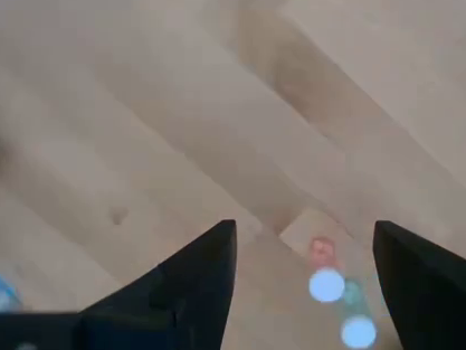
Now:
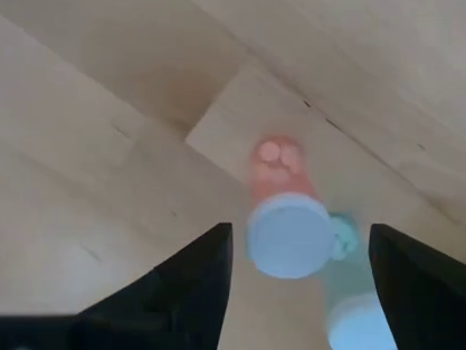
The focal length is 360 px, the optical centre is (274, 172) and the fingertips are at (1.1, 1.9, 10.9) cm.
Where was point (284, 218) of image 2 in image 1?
[326, 275]
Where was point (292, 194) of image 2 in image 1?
[328, 266]
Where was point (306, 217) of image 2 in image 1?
[334, 278]
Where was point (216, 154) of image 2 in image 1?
[292, 244]
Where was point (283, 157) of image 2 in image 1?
[324, 248]
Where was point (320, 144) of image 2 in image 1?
[342, 244]
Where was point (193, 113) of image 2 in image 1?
[284, 224]
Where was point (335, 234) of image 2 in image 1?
[348, 289]
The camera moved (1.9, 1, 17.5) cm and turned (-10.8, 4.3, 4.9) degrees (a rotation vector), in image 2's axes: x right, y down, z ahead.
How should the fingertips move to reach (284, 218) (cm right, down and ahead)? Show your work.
In image 1: (326, 275)
Lens distortion: small, but the parallax is too slight for a reliable depth
Depth by eye: about 10.4 cm
Right of the camera = (x - centre x) * depth / focal length = (284 - 274) * 10.4 / 360 = 0.3 cm
Down from the camera = (y - centre y) * depth / focal length = (218 - 172) * 10.4 / 360 = 1.3 cm
From the fingertips = (right, down, depth) - fingertips = (0.3, 1.3, 10.4) - (1.1, 1.9, 10.9) = (-0.8, -0.6, -0.5) cm
Between the fingers? yes
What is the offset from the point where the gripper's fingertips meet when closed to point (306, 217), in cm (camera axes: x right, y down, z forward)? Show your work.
In image 1: (334, 278)
Lens distortion: small, but the parallax is too slight for a reliable depth
Depth by eye: about 10.5 cm
Right of the camera = (x - centre x) * depth / focal length = (306 - 274) * 10.5 / 360 = 0.9 cm
Down from the camera = (y - centre y) * depth / focal length = (217 - 172) * 10.5 / 360 = 1.3 cm
From the fingertips = (right, down, depth) - fingertips = (0.9, 1.3, 10.5) - (1.1, 1.9, 10.9) = (-0.2, -0.6, -0.4) cm
Between the fingers? yes
